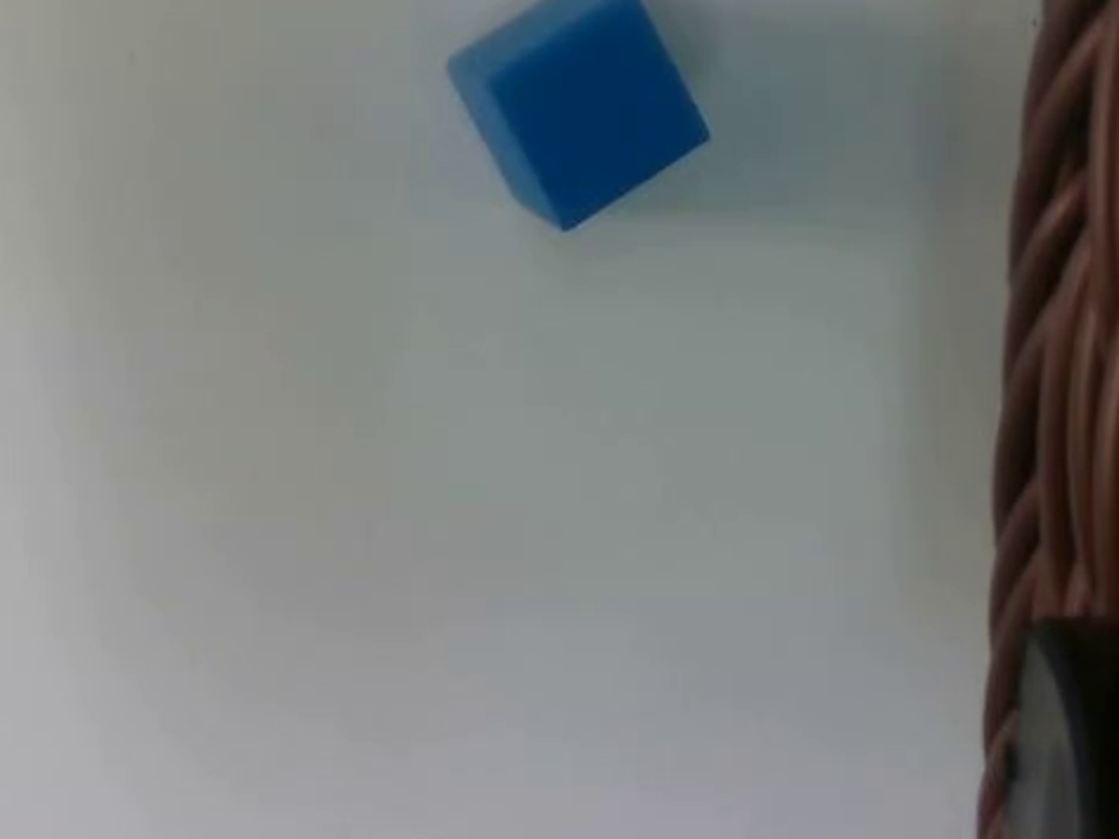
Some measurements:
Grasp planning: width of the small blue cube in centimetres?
3.6
